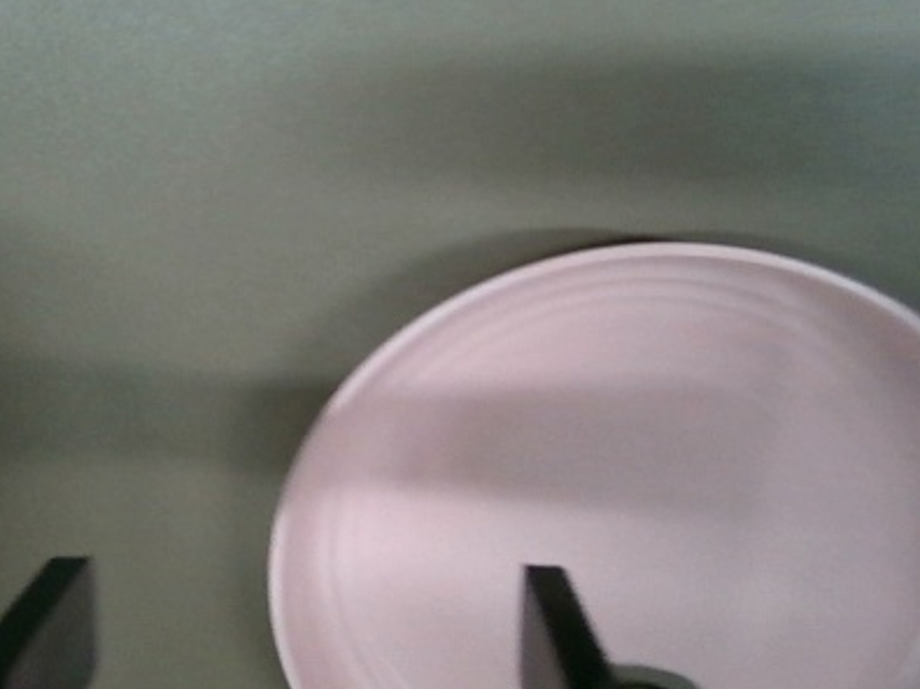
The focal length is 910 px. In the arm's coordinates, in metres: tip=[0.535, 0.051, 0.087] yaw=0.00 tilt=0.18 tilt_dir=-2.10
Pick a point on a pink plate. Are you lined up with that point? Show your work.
Pink plate: pixel (674, 524)
Spot straight below the gripper: (352, 446)
Gap right in the picture ≈ 0.089 m
Gap up in the picture ≈ -0.027 m
Picture right, in the arm's axes = (cos(yaw), sin(yaw)) = (cos(0.00), sin(0.00)) = (1.000, 0.000)
Picture up, in the arm's axes = (-sin(yaw), cos(yaw)) = (0.000, 1.000)
Move = gap right * picture right + gap up * picture up = 0.089 * (1.000, 0.000) + (-0.027) * (0.000, 1.000) = (0.089, -0.027) m
New position = tip + move = (0.535, 0.051) + (0.089, -0.027) = (0.624, 0.024) m
Length of the move = sqrt(0.089^2 + (-0.027)^2) = 0.093 m
Lined up (within 0.02 m)? 0.093 >= 0.02, so no
